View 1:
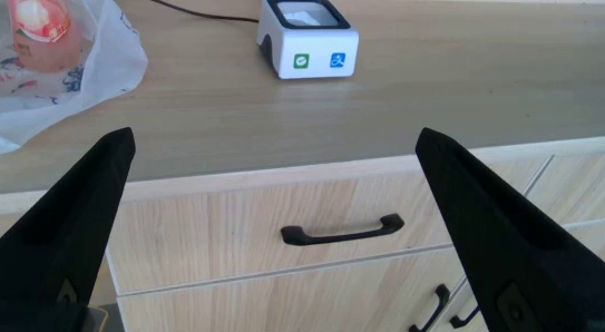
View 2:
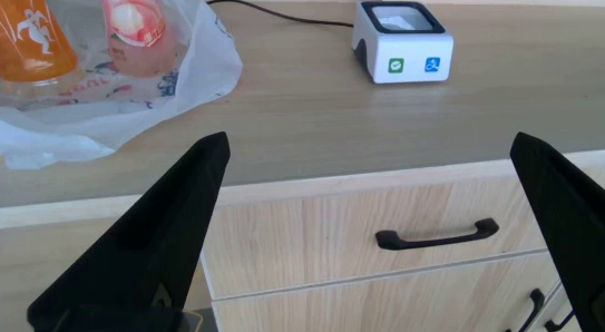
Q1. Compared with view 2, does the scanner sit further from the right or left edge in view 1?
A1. right

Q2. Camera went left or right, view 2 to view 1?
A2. right

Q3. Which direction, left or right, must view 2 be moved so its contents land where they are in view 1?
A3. left

